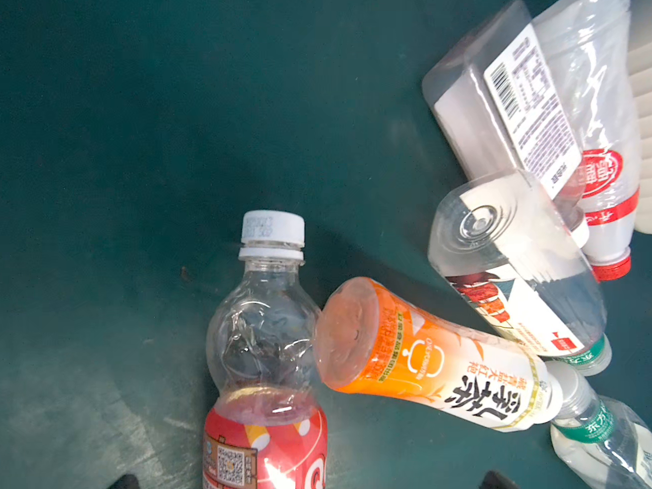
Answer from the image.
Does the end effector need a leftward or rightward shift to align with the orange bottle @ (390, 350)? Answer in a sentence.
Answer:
The side of the gripper that the orange bottle @ (390, 350) is on is the right.
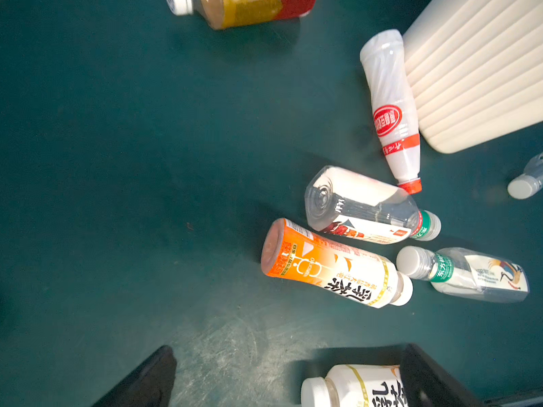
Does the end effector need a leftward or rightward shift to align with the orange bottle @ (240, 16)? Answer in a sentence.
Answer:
The side of the gripper that the orange bottle @ (240, 16) is on is the left.
